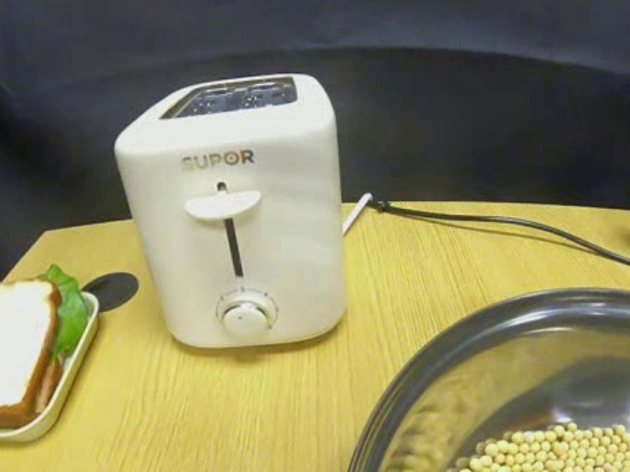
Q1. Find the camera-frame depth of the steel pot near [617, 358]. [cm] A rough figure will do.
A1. around 19cm

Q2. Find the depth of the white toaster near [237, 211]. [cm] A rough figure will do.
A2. around 22cm

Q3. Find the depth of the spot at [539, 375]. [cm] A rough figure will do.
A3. around 19cm

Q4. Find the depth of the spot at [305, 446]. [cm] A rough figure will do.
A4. around 22cm

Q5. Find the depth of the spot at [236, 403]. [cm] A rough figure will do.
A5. around 24cm

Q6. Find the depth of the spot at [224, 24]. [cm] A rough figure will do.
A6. around 47cm

